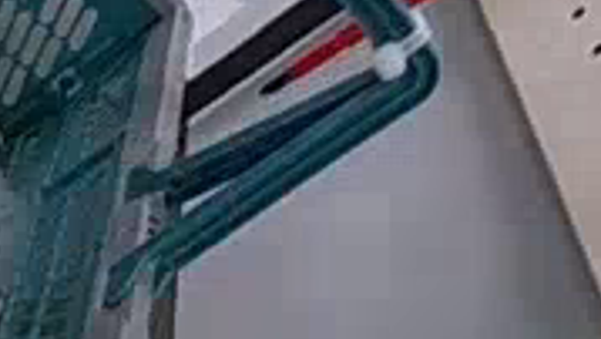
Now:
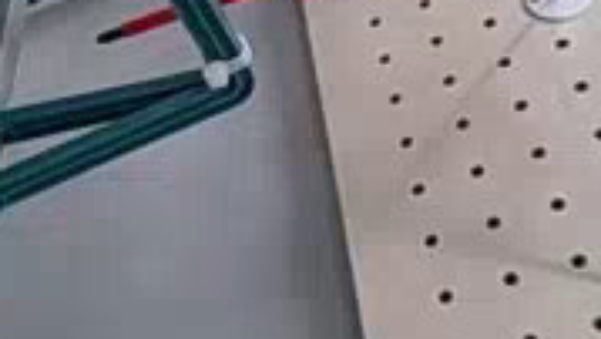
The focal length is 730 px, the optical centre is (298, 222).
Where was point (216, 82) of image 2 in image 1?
[392, 70]
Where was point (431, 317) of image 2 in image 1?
out of view
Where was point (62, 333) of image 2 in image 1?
out of view
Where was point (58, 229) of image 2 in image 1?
[257, 315]
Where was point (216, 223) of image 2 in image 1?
[426, 280]
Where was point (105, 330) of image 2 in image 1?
out of view
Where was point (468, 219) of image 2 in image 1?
out of view
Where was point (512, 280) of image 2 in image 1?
out of view
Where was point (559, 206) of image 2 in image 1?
out of view
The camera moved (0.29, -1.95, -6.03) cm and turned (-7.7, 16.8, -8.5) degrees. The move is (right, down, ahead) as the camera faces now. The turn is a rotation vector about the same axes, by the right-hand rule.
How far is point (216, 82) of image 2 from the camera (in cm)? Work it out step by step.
In image 1: (392, 70)
Lens distortion: small
With the camera's turn undone = (392, 70) rotated by (7.7, -16.8, 8.5) degrees = (206, -36)
Parallax in y = -36 − 82 = -118 px
Pixels from centre = -36 − 222 = -258 px
Depth = (focal length × move down − pixels from centre × move ahead) ÷ parallax = (730 × (-1.95) − (-258) × (-6.03)) ÷ (-118) = (-1423.5 − 1555.74) ÷ (-118) = -2979.24 ÷ (-118) = 25.2 cm
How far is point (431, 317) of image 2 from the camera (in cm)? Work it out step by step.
In image 1: out of view, so can't triangulate
Estimated depth ≈ 31.9 cm
